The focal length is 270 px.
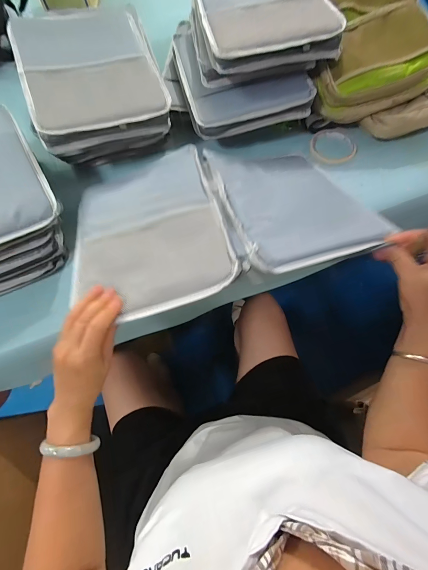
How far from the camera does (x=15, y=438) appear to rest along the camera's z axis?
57.1cm

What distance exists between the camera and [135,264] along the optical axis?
37.3 cm

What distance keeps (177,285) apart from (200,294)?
35 millimetres

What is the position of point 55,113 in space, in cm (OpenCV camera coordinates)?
(-25.8, -28.0, 43.9)

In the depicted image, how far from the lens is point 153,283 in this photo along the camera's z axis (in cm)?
35.3

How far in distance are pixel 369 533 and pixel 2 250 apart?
52.4 cm

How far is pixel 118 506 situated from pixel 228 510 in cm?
35.2

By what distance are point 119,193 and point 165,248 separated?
152 mm

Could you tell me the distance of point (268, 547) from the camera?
184mm

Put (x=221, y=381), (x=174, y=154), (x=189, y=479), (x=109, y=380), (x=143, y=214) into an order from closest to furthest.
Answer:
(x=189, y=479) < (x=143, y=214) < (x=174, y=154) < (x=109, y=380) < (x=221, y=381)

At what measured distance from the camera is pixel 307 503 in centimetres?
21.9

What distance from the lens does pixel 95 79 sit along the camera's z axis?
1.572ft

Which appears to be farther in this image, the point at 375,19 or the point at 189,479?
the point at 375,19

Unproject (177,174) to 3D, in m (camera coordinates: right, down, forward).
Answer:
(-0.061, -0.183, 0.448)

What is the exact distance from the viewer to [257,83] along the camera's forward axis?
508 millimetres

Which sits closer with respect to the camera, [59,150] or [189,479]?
[189,479]

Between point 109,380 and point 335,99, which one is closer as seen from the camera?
point 335,99

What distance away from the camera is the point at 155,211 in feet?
1.382

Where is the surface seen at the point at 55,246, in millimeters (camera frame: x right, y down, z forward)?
(-261, -64, 444)

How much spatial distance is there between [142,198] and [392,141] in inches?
19.60

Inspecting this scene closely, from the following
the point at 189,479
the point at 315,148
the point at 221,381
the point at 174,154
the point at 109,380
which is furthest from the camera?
the point at 221,381

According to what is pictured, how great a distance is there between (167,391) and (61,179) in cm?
77.3

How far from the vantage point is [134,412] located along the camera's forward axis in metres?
0.599
